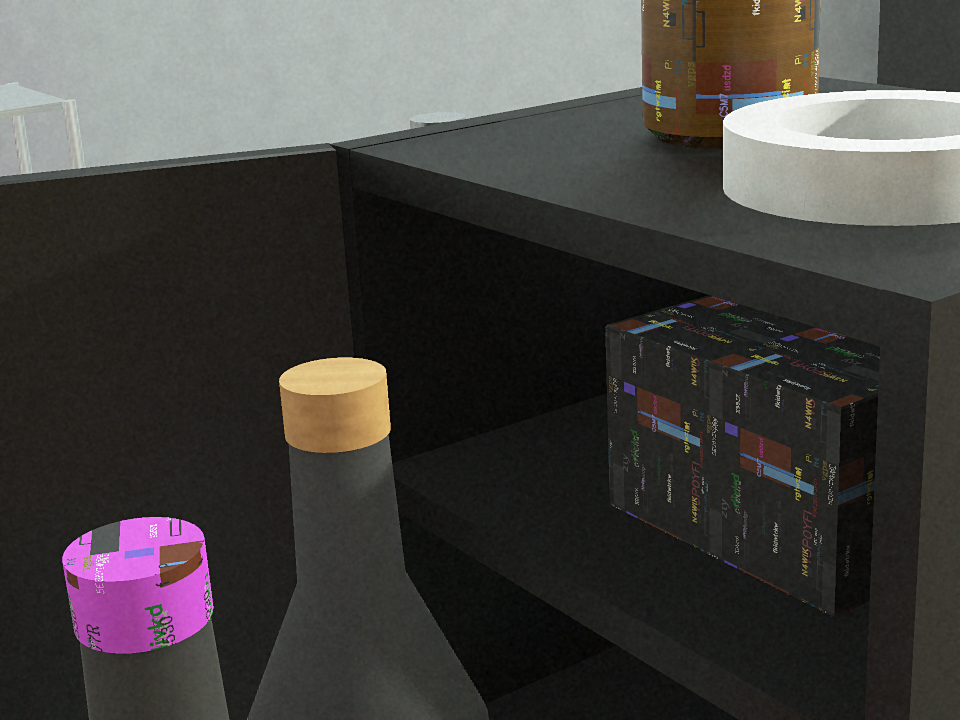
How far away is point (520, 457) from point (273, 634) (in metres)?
0.148

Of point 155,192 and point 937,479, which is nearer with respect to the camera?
point 937,479

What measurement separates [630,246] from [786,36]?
0.140 m

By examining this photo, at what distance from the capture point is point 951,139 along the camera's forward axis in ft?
1.546

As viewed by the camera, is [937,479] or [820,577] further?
[820,577]

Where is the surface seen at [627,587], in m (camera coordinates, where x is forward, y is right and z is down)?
(0.561, 0.057, 0.087)

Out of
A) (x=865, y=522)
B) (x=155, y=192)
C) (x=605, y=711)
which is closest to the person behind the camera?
(x=865, y=522)

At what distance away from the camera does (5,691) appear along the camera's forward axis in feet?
2.221

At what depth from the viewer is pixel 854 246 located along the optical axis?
0.447 metres

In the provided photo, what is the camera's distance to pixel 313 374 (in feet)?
1.349

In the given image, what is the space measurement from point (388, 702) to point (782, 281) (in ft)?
0.554

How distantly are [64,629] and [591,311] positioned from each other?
29.6 cm

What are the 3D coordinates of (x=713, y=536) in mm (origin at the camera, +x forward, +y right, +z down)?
(576, 92, 70)

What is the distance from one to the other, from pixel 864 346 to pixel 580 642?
294 mm

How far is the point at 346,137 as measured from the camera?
10.030 feet

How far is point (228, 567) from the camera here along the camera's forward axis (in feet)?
2.249

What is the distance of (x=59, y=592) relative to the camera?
26.31 inches

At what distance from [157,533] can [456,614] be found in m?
0.426

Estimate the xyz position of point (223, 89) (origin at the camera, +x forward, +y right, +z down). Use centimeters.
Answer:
(306.6, -53.9, -56.8)

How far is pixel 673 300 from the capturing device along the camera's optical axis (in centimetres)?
76.6

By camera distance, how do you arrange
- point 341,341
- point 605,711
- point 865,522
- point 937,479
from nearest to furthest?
point 937,479 < point 865,522 < point 341,341 < point 605,711

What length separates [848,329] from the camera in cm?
41.9
